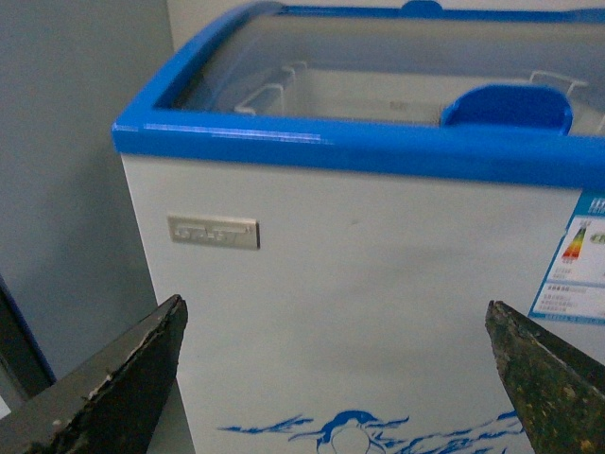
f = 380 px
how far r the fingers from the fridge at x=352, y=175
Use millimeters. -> Roughly 157 mm.
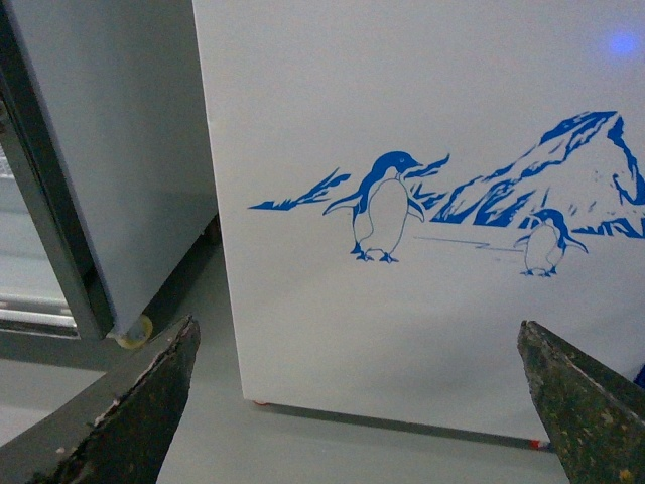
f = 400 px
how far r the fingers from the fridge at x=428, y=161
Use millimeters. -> Roughly 273 mm.
